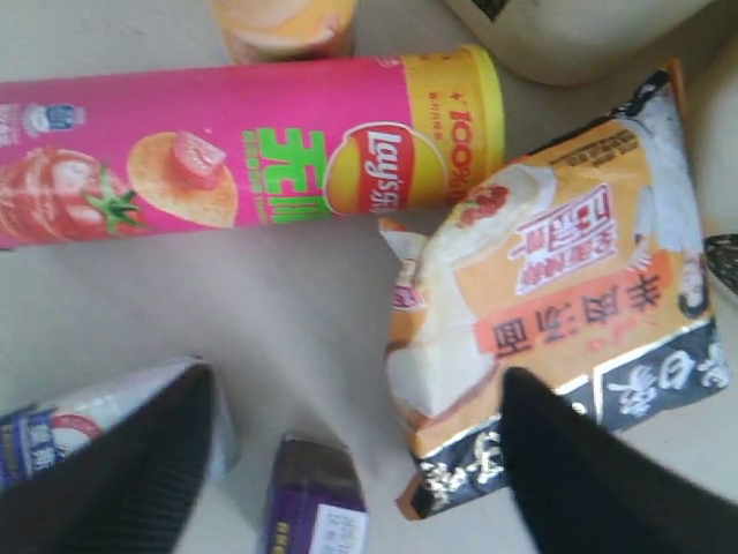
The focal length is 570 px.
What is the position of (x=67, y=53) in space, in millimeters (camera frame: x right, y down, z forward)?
(-148, -98, 284)

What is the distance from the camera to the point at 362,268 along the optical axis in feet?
0.93

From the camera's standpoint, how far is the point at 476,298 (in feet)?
0.69

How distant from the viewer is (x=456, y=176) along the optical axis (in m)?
0.23

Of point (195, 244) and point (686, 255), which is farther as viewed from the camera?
point (195, 244)

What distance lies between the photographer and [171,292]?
0.27 meters

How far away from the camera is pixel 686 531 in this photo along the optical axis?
0.210 feet

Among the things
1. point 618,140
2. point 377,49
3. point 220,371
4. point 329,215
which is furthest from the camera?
point 377,49

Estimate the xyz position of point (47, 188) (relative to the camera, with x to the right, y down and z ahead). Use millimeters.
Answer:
(-116, -23, 209)

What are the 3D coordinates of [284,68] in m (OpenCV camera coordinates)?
(-0.033, -0.073, 0.228)

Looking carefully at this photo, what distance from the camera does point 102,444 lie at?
0.08 metres

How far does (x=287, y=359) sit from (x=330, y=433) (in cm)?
4.1

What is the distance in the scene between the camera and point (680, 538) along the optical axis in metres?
0.06

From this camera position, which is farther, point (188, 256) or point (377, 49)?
point (377, 49)

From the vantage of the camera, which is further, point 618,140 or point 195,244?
point 195,244

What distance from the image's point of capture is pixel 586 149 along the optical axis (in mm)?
214

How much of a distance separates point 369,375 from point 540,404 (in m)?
0.18

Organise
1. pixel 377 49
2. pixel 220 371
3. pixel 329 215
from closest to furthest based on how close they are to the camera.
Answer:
pixel 329 215, pixel 220 371, pixel 377 49

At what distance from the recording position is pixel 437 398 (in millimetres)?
219

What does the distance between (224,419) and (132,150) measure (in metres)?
0.12

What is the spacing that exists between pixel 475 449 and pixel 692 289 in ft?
0.36

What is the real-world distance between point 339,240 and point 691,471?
0.21m

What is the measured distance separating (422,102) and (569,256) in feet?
0.27
